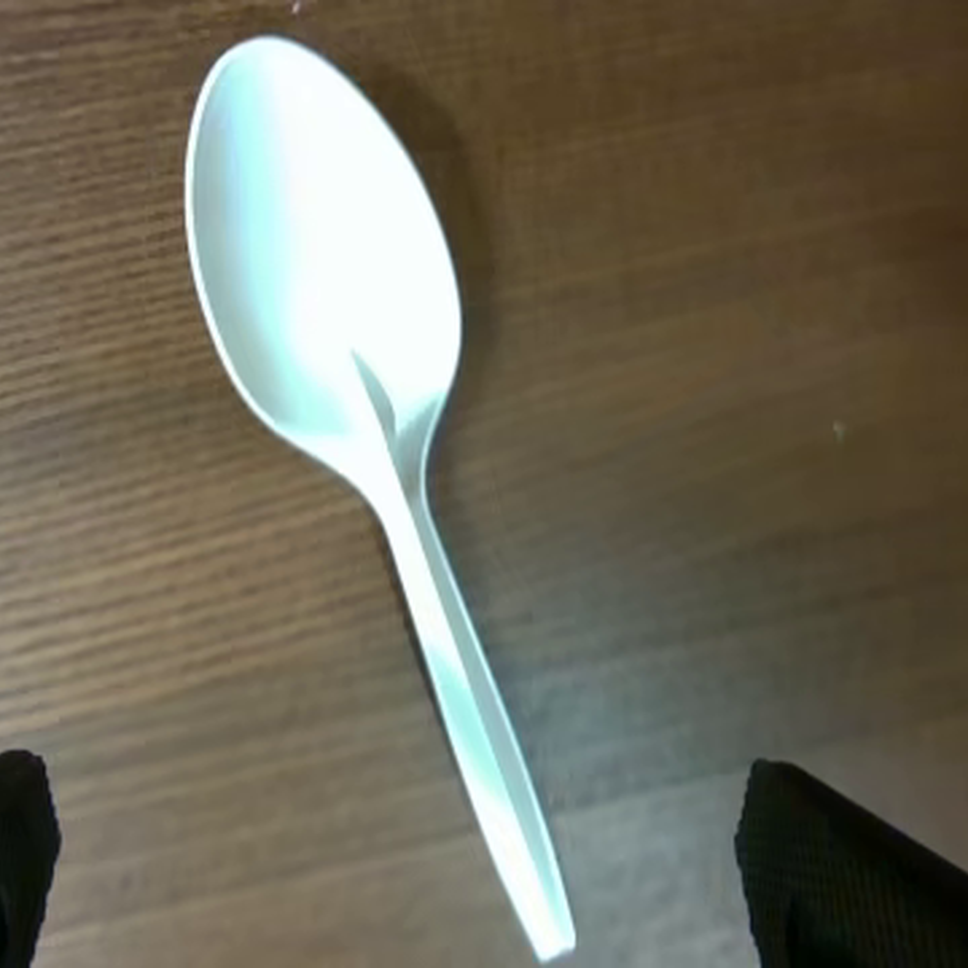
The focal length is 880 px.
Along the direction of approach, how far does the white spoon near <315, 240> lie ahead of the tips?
approx. 6.0 cm

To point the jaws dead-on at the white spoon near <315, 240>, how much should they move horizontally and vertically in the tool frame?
1.2 cm left, 5.0 cm up

